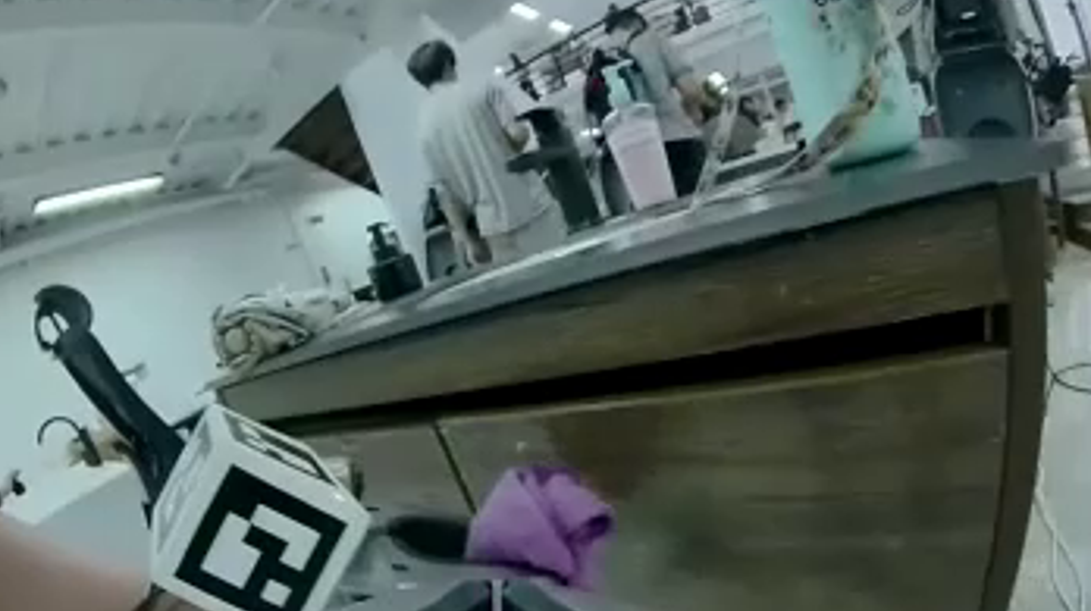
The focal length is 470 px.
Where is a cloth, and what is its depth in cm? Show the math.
Location: (543, 524)
Opposite edges: (480, 507), (605, 536)
Apparent size = sqrt((605 - 480)^2 + (536 - 507)^2) = 128 px
Physical size: about 7.0 cm
Depth = focal length * physical size / apparent size = 470 * 7.0 / 128 = 25.7 cm
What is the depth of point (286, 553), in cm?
16.2
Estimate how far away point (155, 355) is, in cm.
445.5
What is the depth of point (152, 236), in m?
4.482
